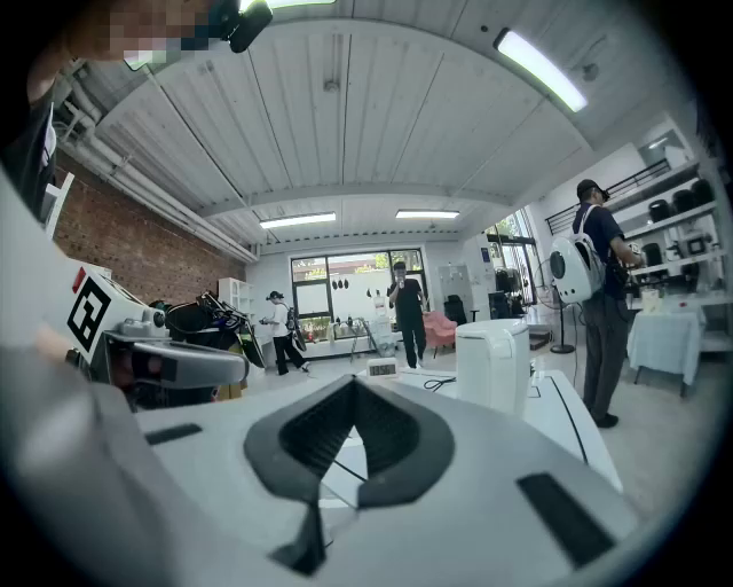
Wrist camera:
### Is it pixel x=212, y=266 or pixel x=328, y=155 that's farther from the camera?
The farther one is pixel x=212, y=266.

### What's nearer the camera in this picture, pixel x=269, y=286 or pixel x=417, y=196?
That's pixel x=417, y=196.

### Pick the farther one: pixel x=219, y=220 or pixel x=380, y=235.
Pixel x=380, y=235 is farther.

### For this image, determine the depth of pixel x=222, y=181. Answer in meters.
Somewhere near 1.68 m.

